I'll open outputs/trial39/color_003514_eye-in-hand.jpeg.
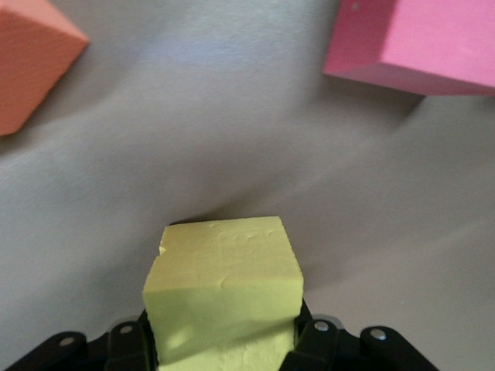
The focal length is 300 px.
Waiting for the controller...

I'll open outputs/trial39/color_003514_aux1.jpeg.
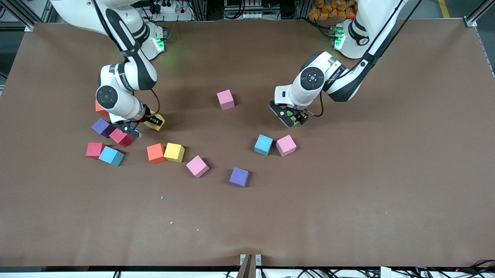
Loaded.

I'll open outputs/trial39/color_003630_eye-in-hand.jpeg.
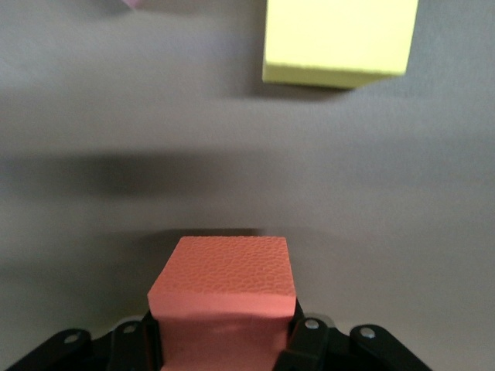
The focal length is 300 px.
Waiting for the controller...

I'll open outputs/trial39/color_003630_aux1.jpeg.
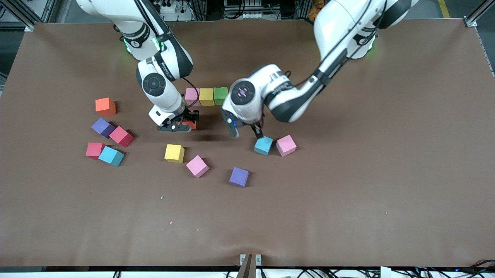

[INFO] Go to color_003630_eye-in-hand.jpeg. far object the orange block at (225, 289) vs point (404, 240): Point (404, 240)
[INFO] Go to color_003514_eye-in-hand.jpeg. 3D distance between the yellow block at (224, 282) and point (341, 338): 0.049 m
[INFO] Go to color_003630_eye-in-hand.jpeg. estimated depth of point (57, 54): 0.178 m
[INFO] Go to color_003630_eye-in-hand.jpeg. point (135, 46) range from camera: 0.176 m
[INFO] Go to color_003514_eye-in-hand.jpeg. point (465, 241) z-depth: 0.186 m
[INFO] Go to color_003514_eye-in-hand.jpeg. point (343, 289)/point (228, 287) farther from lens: Point (343, 289)
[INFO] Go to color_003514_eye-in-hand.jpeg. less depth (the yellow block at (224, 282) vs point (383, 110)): The yellow block at (224, 282)
